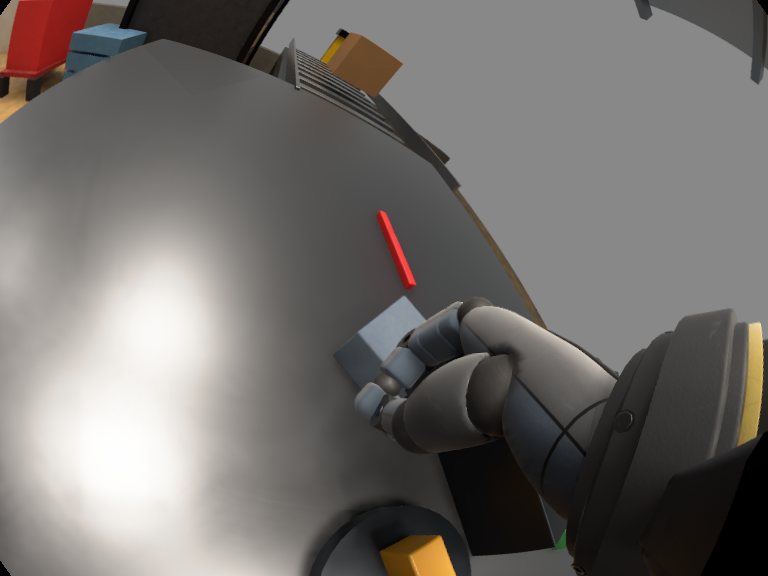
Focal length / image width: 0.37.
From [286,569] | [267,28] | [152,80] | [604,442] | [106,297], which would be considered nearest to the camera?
[604,442]

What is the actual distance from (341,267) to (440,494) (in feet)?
0.78

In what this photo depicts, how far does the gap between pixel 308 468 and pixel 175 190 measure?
0.26 m

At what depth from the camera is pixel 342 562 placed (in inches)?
4.09

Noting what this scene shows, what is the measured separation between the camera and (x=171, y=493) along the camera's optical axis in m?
0.09

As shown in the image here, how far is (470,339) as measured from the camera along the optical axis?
3.58 inches

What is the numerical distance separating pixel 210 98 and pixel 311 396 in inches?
19.02

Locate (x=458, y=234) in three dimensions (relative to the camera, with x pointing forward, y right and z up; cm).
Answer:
(64.2, 17.5, 12.5)

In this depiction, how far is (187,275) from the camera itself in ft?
0.57

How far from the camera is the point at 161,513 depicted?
0.258 feet

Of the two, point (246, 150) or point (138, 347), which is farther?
point (246, 150)

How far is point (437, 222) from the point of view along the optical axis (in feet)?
1.95

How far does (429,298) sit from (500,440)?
0.718 feet

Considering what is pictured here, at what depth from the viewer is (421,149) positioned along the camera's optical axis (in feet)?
4.31

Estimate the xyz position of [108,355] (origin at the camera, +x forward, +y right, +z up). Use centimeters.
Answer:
(10.6, -16.0, -3.9)

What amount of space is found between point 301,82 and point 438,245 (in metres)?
1.20

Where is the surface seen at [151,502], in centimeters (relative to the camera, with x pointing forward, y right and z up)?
(7.9, -11.8, -10.9)

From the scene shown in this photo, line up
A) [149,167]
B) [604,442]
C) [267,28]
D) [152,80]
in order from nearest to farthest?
[604,442], [149,167], [152,80], [267,28]

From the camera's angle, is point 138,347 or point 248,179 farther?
point 248,179

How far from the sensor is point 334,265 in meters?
0.29

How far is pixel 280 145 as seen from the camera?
376 mm
